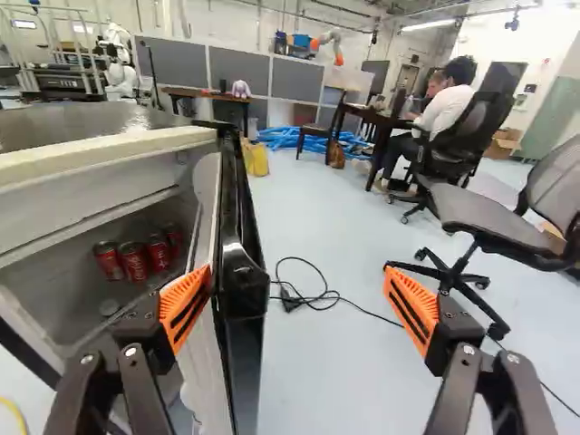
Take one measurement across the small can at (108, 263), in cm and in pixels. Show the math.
Physical size: about 10.8 cm
Edge pixels: (102, 241), (113, 280)
Size in the image = sqrt((113 - 102)^2 + (280 - 241)^2) = 41 px
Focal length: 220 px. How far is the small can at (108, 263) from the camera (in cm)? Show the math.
Distance from the camera = focal length * physical size / size in the image = 220 * 10.8 / 41 = 58.0 cm
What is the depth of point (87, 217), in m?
0.40
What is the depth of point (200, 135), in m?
0.45
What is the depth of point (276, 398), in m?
0.73
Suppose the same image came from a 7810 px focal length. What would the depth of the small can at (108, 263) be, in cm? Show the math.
Distance from the camera = focal length * physical size / size in the image = 7810 * 10.8 / 41 = 2057.3 cm
